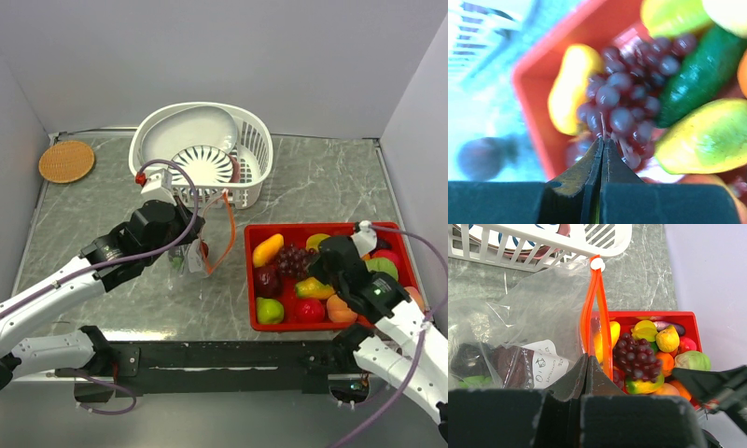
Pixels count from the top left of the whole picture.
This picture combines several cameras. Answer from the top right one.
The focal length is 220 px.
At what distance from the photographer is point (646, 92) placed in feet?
0.72

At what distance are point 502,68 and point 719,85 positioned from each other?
1.249 ft

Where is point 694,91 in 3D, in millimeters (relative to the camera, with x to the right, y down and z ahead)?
(92, -20, 205)

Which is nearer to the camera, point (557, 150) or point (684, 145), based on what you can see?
point (684, 145)

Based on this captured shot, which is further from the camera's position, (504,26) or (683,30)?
(504,26)

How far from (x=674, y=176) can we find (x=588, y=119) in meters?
0.13

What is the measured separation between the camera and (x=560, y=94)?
0.27 meters

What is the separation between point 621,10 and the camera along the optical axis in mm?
240

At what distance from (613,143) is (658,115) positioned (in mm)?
114

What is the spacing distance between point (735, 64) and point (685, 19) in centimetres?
6.1

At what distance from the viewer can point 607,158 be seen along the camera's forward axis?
10.5cm

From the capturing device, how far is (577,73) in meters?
0.26

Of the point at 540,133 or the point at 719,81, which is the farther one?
the point at 540,133

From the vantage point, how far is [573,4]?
1.080 ft

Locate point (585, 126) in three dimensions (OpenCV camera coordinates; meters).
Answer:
(-0.013, 0.016, 0.251)

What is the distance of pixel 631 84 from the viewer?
0.699ft

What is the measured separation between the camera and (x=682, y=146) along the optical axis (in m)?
0.19
